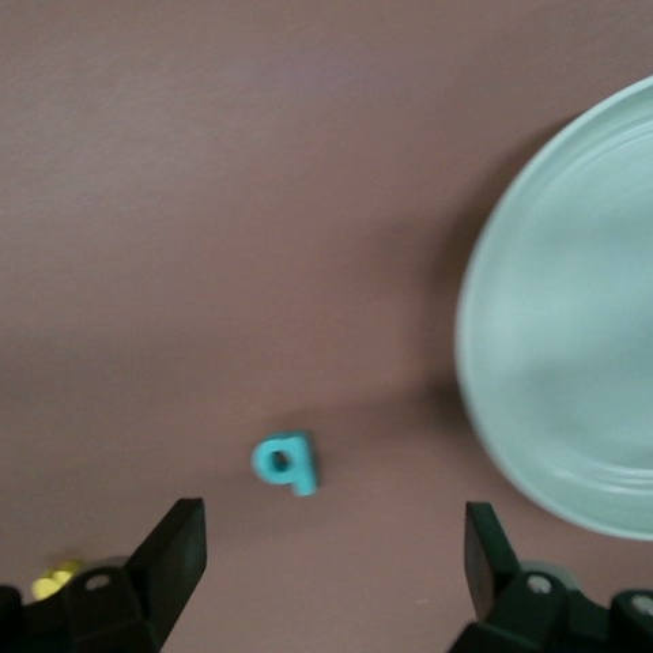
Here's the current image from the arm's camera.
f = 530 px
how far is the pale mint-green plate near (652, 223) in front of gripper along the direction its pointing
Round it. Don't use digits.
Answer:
six centimetres
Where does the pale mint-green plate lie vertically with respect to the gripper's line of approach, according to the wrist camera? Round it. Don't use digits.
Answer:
ten centimetres up
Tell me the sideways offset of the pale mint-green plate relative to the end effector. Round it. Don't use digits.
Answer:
thirteen centimetres to the right
